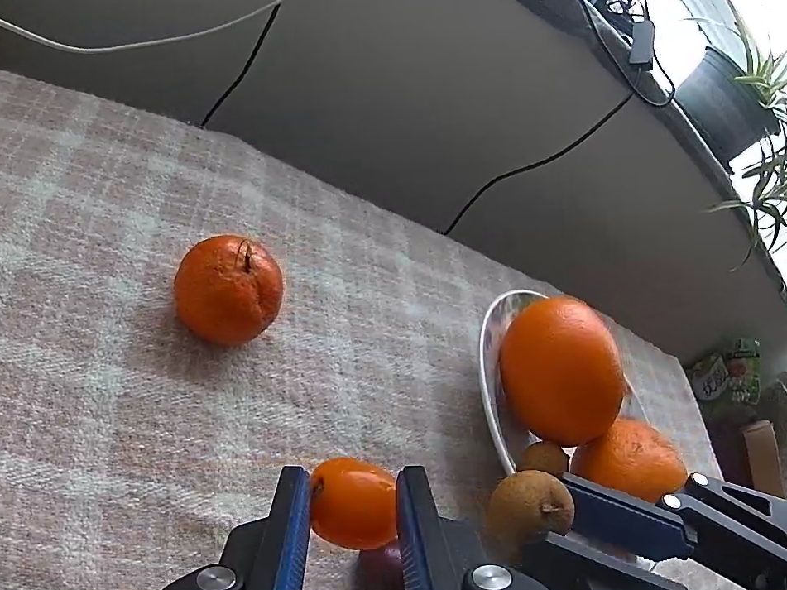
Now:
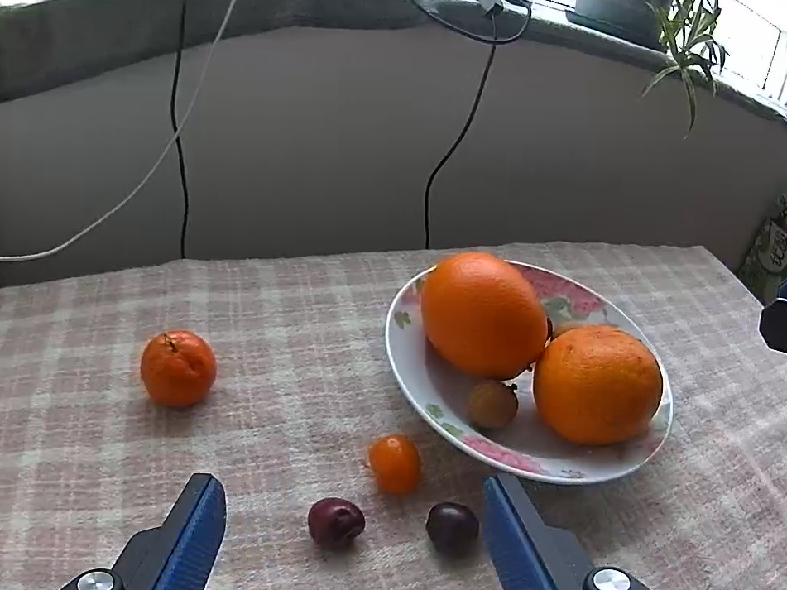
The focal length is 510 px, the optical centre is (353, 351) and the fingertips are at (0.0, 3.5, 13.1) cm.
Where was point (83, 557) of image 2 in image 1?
[40, 544]
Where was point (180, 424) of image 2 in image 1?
[207, 367]
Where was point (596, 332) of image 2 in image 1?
[654, 435]
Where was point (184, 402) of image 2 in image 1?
[223, 340]
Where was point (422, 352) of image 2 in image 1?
[495, 384]
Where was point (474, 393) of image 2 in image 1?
[531, 449]
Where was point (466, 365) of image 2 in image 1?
[538, 418]
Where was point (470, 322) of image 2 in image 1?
[569, 381]
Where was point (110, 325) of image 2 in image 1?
[131, 182]
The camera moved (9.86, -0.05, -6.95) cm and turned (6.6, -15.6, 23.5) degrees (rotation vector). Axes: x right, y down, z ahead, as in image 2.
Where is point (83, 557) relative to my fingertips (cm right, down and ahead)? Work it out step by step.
Match in image 1: (40, 544)
Lens distortion: too large to triangulate
Estimated depth ≈ 19.5 cm
Right of the camera ≈ -12.3 cm
Down from the camera ≈ 9.4 cm
Offset = (right, down, depth) - fingertips = (-12.3, 9.4, 19.5) - (0.0, 3.5, 13.1) = (-12.3, 5.9, 6.4) cm
Is that point where the fingertips would close? no
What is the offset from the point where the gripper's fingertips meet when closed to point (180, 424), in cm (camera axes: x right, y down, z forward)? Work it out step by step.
Match in image 1: (207, 367)
Lens distortion: small
With the camera's turn undone = (207, 367) rotated by (-6.6, 15.6, -23.5) degrees = (375, 452)
Shift in x = 375 - 180 = 195 px
Pixels from centre = 375 - 353 = 22 px
Depth = (focal length · move right - pixels from centre · move ahead) / shift = (510 · 9.86 - 22 · (-6.95)) / 195 = (5028.6 - (-152.9)) / 195 = 5181.5 / 195 = 26.6 cm
Right of the camera ≈ -9.5 cm
Down from the camera ≈ 4.0 cm
Offset = (right, down, depth) - fingertips = (-9.5, 4.0, 26.6) - (0.0, 3.5, 13.1) = (-9.5, 0.5, 13.5) cm
Is that point where the fingertips would close? no
